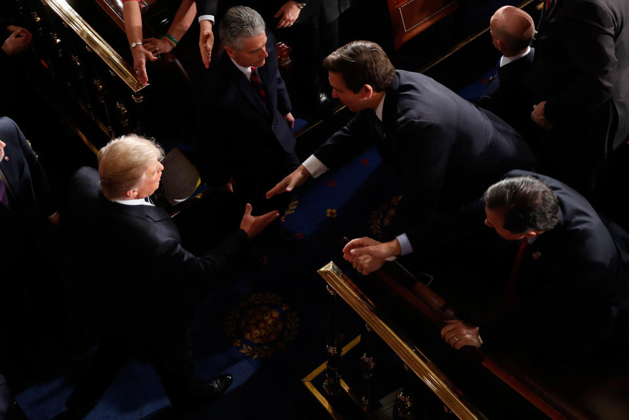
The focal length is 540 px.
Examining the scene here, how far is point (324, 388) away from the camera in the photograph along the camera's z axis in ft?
9.09

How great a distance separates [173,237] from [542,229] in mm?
1485

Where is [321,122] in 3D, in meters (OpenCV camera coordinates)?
(0.05, -0.63, 3.92)

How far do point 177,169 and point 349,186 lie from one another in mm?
1195

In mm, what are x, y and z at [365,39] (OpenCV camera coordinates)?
(417, -1380, 4406)

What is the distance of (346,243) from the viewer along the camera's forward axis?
2.21 m

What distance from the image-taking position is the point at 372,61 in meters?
2.33

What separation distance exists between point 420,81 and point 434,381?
4.27 ft

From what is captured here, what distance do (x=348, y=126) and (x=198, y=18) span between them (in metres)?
1.17

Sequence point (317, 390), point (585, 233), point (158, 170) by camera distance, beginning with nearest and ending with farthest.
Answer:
1. point (585, 233)
2. point (158, 170)
3. point (317, 390)

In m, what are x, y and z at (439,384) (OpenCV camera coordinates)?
(0.43, 0.59, 1.85)

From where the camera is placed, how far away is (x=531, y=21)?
2947mm

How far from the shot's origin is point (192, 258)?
238 centimetres

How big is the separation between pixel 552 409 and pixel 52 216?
252 cm

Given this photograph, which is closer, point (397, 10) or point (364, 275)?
point (364, 275)

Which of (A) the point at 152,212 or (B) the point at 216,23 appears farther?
(B) the point at 216,23

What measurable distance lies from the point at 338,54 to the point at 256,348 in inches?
66.9

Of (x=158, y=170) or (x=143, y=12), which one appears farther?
(x=143, y=12)

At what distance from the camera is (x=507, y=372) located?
5.89 ft

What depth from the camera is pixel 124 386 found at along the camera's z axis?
2994mm

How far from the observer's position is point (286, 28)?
3877 mm

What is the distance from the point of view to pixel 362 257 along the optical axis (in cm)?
208

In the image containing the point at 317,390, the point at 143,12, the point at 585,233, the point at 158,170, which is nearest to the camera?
the point at 585,233
